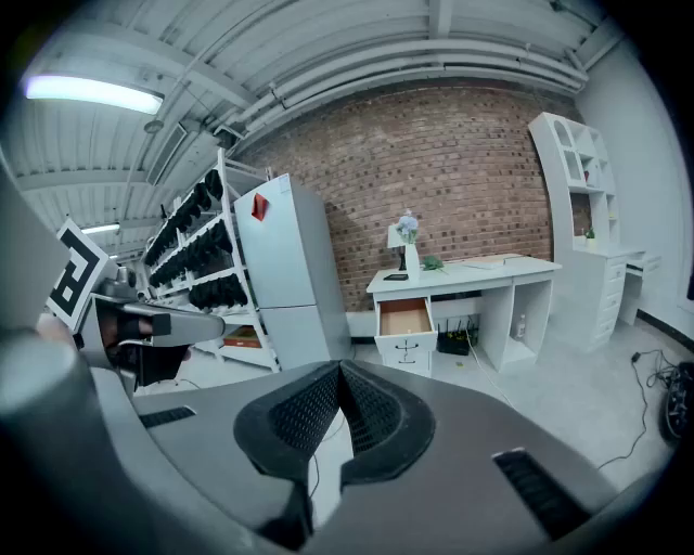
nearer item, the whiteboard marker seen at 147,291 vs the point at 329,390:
not visible
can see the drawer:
yes
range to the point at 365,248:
1459 mm
